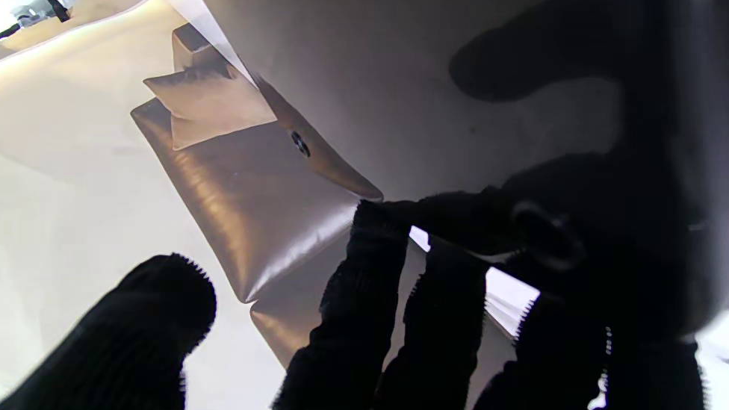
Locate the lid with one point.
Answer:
(705, 107)

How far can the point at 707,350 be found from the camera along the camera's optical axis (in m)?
0.157

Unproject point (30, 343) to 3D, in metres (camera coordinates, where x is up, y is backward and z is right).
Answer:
(-0.145, -0.437, -0.348)

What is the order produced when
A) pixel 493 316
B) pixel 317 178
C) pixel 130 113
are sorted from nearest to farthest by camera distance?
pixel 493 316, pixel 317 178, pixel 130 113

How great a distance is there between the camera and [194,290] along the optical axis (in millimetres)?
111

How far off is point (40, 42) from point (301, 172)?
0.613 metres

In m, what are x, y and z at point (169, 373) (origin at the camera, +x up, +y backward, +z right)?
(-0.034, -0.083, -0.040)

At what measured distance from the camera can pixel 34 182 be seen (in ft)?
1.889

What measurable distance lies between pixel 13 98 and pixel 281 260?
57.0 centimetres

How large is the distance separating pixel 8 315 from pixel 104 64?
0.445 metres

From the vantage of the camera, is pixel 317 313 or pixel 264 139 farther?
pixel 264 139

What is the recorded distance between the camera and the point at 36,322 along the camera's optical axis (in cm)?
45.0

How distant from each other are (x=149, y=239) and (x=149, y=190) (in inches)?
3.08

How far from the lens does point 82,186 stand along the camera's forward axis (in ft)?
1.847

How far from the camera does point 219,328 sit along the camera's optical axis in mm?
421

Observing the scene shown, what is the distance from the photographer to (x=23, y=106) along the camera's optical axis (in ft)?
2.228

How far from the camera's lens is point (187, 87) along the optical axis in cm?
66.5
